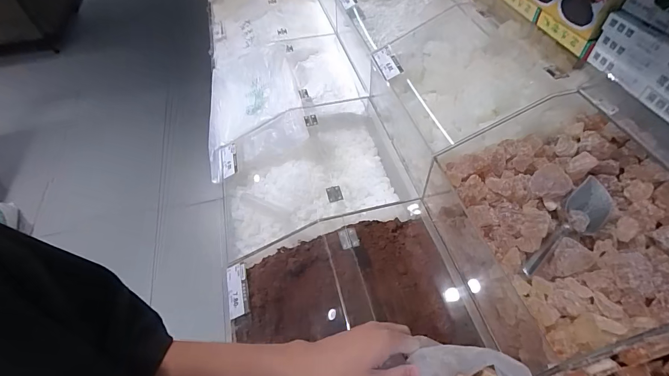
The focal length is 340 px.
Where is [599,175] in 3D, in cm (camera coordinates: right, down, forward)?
(42.5, -2.0, 52.1)

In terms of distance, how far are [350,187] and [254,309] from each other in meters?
0.35

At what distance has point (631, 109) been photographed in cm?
51.7

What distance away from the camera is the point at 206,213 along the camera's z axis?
2.19 meters

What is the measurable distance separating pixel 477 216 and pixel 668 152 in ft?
1.02

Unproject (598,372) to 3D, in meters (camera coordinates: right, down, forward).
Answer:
(0.323, 0.226, 0.393)

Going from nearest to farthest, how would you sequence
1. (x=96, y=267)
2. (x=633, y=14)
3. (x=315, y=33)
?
(x=96, y=267) < (x=633, y=14) < (x=315, y=33)

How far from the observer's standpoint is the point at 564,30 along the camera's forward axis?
0.60m

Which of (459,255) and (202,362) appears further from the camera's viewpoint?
(459,255)

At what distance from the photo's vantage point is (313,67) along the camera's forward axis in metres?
1.07

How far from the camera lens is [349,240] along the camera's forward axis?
1.946 feet

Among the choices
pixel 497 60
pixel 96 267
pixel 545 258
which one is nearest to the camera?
pixel 96 267

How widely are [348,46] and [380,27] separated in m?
0.14

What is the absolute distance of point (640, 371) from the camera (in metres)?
0.39

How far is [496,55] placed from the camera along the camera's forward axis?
29.86 inches

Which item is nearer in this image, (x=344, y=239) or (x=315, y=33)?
(x=344, y=239)

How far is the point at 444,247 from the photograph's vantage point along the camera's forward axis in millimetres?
585

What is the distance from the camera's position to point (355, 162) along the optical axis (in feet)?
2.79

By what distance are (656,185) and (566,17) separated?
0.33 m

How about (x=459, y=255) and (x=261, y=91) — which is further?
(x=261, y=91)

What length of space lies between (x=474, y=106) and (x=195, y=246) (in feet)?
7.02

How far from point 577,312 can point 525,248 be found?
0.342 feet

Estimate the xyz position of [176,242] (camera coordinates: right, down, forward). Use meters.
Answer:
(-1.059, 0.368, 2.330)
